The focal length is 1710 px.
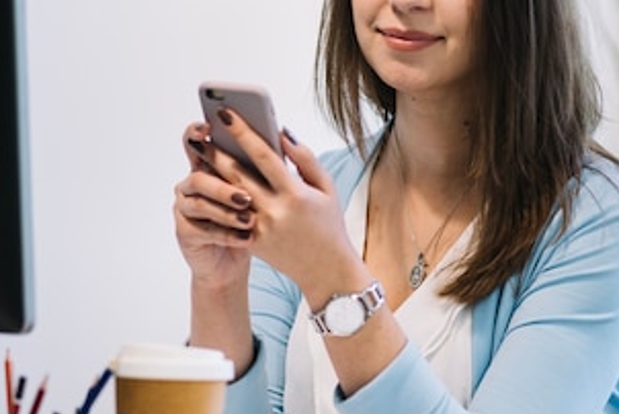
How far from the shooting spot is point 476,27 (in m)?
1.66

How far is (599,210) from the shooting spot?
1644 millimetres

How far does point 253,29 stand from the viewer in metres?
2.99

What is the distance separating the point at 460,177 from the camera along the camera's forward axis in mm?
1767

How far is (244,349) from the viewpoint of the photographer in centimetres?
155

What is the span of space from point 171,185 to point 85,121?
0.75 feet

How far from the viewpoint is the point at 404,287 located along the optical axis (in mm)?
1708

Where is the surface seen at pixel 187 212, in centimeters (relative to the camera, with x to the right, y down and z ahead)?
(-10, 0, 144)

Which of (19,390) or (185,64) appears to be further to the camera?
(185,64)

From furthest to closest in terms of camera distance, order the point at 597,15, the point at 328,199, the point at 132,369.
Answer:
the point at 597,15 → the point at 328,199 → the point at 132,369

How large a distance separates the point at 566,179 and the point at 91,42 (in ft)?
3.88

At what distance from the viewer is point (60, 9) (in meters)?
2.62

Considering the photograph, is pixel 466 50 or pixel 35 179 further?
pixel 35 179

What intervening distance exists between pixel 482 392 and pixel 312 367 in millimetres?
191

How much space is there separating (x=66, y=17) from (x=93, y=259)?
389 millimetres

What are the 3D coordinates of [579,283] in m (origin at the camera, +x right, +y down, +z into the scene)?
(0.25, 0.07, 1.58)

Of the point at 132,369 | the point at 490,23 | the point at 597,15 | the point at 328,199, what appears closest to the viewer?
the point at 132,369

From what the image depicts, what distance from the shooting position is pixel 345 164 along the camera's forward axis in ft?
6.13

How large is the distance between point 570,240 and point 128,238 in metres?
1.27

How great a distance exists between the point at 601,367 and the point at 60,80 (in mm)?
1295

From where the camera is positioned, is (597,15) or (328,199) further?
(597,15)

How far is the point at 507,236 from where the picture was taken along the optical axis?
64.5 inches

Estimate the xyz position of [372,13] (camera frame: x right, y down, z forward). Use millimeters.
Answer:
(62, -191, 1688)
